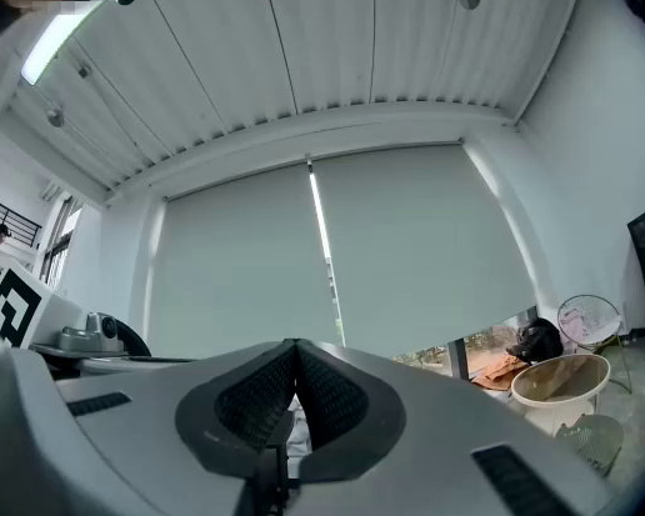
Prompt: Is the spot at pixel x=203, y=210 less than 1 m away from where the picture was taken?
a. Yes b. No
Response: b. No

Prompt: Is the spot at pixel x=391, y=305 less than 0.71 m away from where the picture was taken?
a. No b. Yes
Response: a. No

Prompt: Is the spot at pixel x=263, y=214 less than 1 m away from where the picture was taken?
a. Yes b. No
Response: b. No

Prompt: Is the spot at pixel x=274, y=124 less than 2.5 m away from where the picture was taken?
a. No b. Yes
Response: b. Yes

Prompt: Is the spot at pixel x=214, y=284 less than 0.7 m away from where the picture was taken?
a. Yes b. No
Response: b. No

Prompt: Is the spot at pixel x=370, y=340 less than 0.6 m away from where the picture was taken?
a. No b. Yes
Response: a. No

